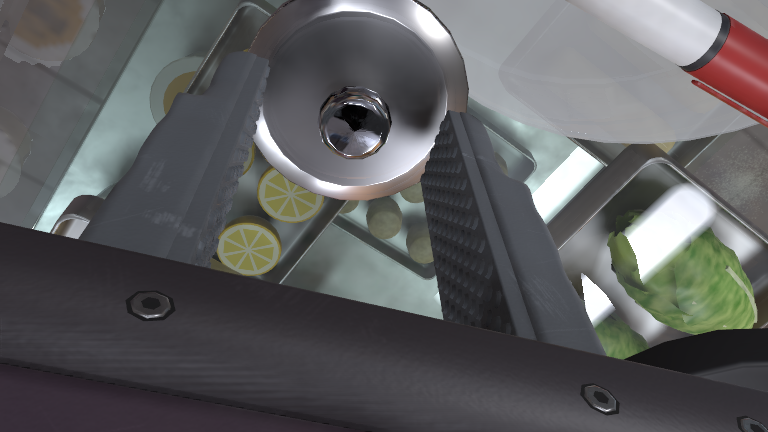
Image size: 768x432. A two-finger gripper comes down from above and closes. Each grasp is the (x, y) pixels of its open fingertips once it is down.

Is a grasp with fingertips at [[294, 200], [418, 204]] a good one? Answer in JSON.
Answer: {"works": false, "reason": "misses"}

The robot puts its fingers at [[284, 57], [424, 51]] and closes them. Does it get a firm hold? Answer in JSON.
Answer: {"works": false, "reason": "slips"}

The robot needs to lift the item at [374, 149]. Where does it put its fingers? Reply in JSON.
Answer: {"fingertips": [[283, 108], [427, 109]]}

